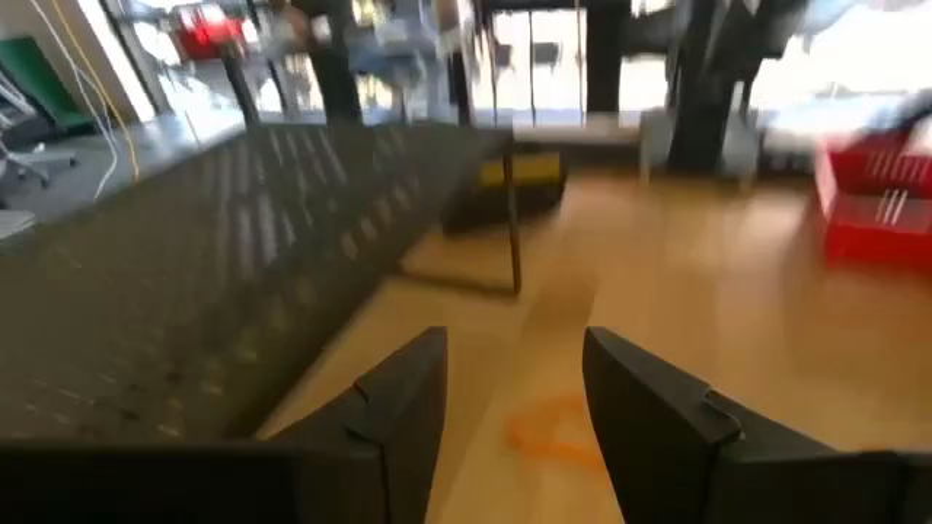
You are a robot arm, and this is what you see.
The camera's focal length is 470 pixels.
1. How much left-right adjustment before the fingers are lined up with the red basket at x=884, y=237?
(A) right 311 mm
(B) left 311 mm
A
2. how far in front of the tool tip is the red basket at x=884, y=237, along the approach
(A) 127 mm
(B) 254 mm
B
